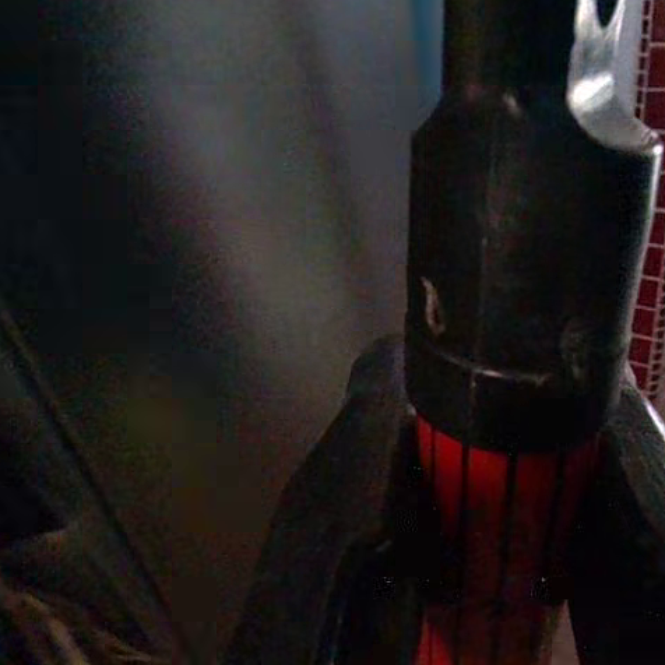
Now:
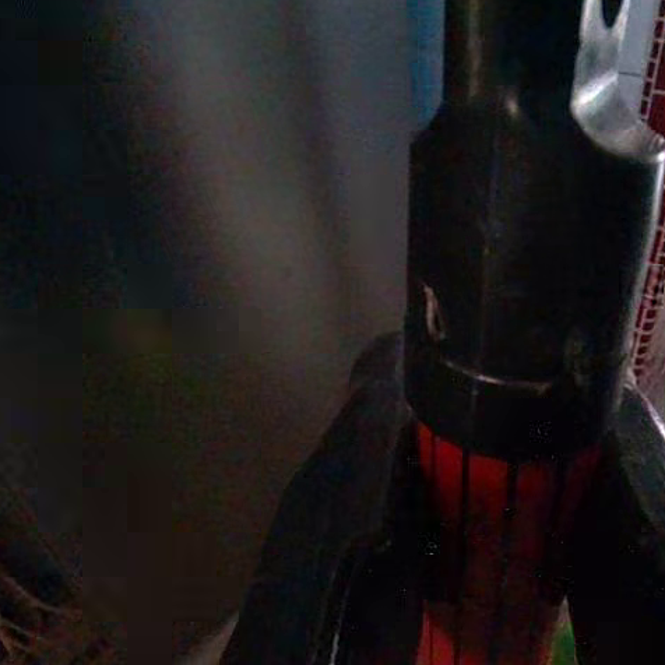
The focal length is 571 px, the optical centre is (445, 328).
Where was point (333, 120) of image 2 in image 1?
[368, 183]
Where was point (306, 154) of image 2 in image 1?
[348, 215]
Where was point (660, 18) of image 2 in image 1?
[640, 71]
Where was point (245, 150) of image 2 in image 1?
[301, 217]
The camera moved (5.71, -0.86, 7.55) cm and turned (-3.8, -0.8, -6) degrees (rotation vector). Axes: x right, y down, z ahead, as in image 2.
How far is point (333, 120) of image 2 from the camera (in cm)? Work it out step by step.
In image 1: (368, 183)
Lens distortion: small
Without the rotation = (368, 183) rotated by (3.8, 0.8, 6) degrees = (393, 135)
Disparity in x = 393 − 333 = 60 px
Pixels from centre = 393 − 445 = -52 px
Depth = (focal length × move right − pixels from centre × move ahead) ÷ disparity = (571 × 5.71 − (-52) × 7.55) ÷ 60 = (3260.41 − (-392.6)) ÷ 60 = 3653.01 ÷ 60 = 60.9 cm
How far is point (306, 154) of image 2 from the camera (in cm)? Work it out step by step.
In image 1: (348, 215)
Lens distortion: small
Without the rotation = (348, 215) rotated by (3.8, 0.8, 6) degrees = (369, 166)
Disparity in x = 369 − 306 = 63 px
Pixels from centre = 369 − 445 = -76 px
Depth = (focal length × move right − pixels from centre × move ahead) ÷ disparity = (571 × 5.71 − (-76) × 7.55) ÷ 63 = (3260.41 − (-573.8)) ÷ 63 = 3834.21 ÷ 63 = 60.9 cm
